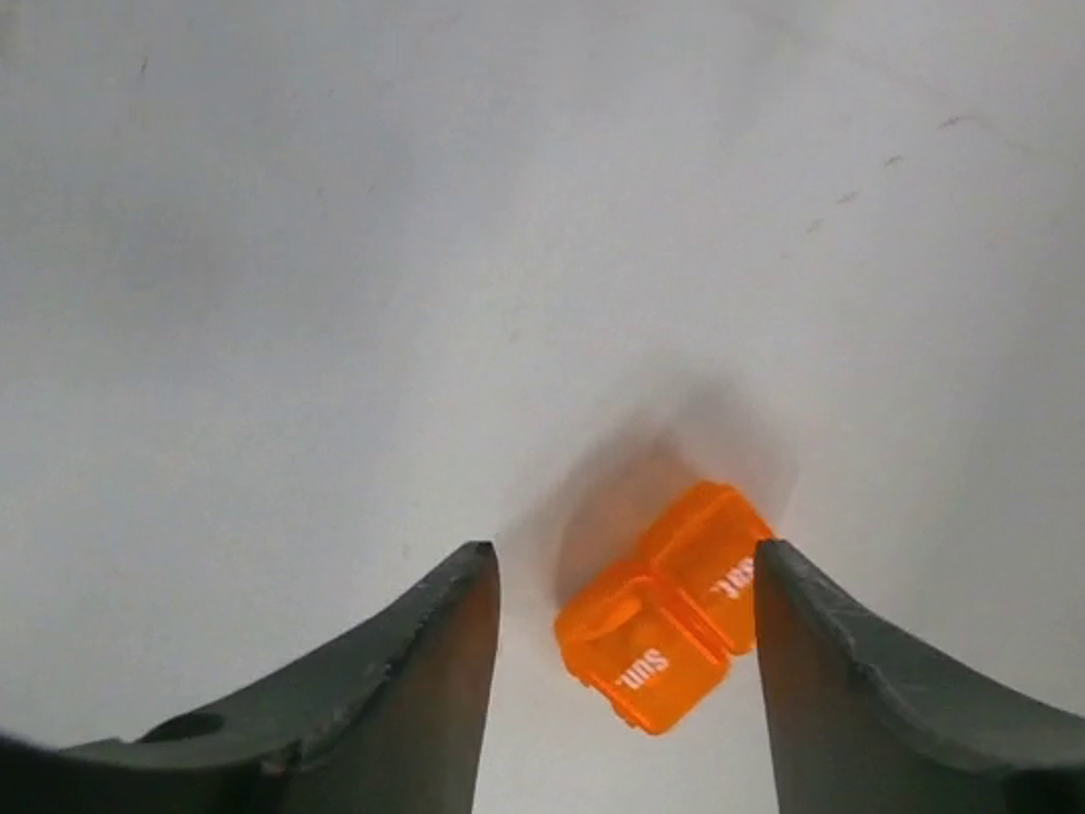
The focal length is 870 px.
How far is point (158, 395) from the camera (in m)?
0.183
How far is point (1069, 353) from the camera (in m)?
0.260
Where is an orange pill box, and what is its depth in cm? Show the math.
Position in the image: (658, 620)
Edge pixels: (598, 688), (762, 523)
Size in pixels = √((762 - 598)² + (688 - 523)²) = 233 px
True size ≈ 5.8 cm
Depth = focal length · true size / size in pixels = 870 · 5.8 / 233 = 21.7 cm
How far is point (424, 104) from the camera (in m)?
0.183
